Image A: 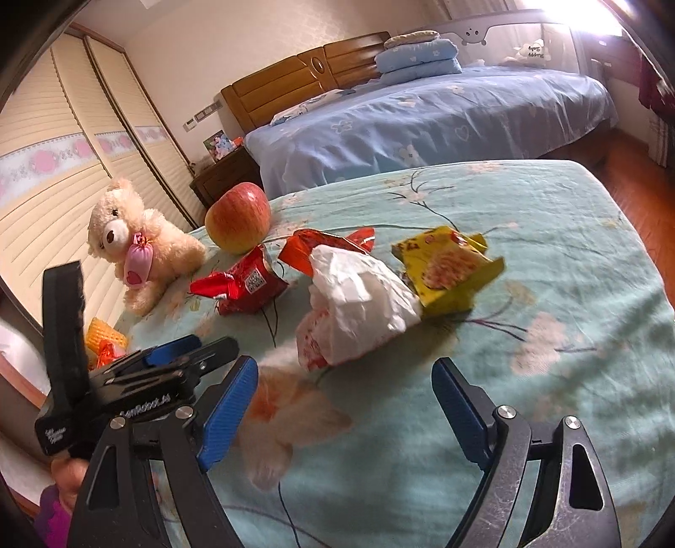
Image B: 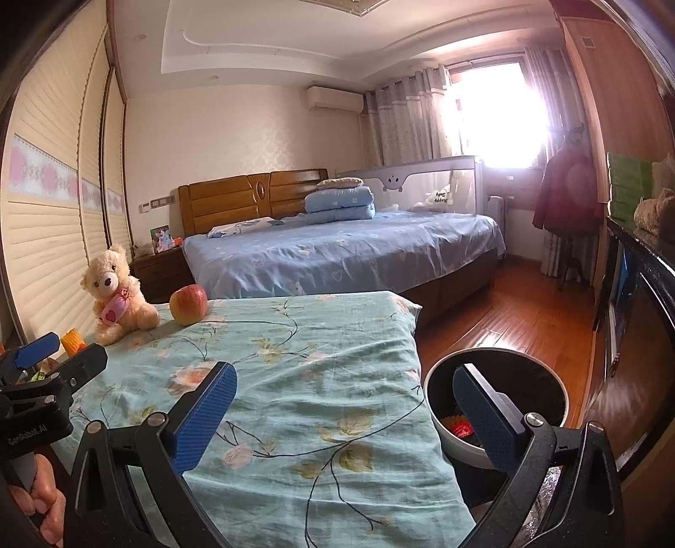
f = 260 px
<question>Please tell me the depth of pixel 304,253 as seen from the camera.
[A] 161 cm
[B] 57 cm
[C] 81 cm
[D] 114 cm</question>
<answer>[C] 81 cm</answer>
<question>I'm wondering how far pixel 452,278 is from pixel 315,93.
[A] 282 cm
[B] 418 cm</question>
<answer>[A] 282 cm</answer>
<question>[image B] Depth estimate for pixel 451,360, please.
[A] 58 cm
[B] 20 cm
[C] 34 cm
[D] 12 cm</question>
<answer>[C] 34 cm</answer>
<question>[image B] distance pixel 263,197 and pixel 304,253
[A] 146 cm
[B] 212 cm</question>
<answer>[B] 212 cm</answer>
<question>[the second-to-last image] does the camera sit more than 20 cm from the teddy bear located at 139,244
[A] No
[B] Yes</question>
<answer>[B] Yes</answer>
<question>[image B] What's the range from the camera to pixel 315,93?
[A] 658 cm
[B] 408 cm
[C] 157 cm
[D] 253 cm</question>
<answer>[D] 253 cm</answer>
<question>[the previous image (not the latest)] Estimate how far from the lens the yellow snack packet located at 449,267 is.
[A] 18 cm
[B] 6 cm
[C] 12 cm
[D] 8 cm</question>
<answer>[C] 12 cm</answer>
